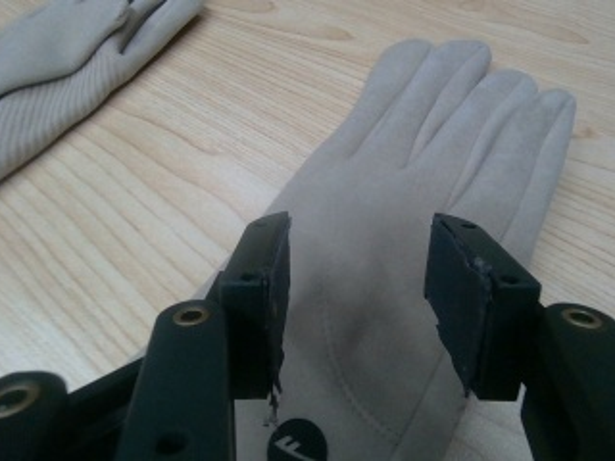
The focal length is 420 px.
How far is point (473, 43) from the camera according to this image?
0.606 feet

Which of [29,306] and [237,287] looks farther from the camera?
[29,306]

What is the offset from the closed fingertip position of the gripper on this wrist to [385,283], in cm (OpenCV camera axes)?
(0.9, 0.7, -0.3)

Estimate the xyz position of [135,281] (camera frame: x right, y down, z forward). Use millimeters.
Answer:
(-59, 18, 145)

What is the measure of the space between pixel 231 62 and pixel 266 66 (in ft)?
0.059

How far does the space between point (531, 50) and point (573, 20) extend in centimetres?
3.5

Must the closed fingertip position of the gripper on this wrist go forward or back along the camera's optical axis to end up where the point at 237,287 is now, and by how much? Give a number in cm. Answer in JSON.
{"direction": "back", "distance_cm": 4.2}

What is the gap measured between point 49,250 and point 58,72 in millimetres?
92

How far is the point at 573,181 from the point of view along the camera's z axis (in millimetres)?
153

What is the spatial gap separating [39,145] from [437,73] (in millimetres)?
170

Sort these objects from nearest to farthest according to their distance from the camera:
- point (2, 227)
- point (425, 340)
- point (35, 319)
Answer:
point (425, 340)
point (35, 319)
point (2, 227)

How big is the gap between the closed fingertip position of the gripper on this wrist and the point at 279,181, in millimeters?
61

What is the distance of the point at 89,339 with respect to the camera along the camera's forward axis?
135 mm

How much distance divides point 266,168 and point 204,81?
0.063m

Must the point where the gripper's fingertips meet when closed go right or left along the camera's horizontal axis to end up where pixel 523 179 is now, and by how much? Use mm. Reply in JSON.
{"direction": "right", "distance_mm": 57}

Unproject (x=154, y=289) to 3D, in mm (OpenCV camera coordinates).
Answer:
(-52, 20, 143)

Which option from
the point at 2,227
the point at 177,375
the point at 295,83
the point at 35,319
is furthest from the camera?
the point at 295,83

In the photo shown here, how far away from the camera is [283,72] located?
7.77 inches

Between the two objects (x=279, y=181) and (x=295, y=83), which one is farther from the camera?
(x=295, y=83)

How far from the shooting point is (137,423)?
48mm

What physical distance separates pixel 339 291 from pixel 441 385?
1.31 inches

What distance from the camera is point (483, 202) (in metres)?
0.125

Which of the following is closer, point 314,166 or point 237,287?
point 237,287

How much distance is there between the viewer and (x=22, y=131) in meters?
0.179

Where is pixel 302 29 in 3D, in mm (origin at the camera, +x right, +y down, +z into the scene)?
(-2, -103, 214)

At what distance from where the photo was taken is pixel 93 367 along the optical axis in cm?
13.0

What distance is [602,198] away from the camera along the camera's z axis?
149 millimetres
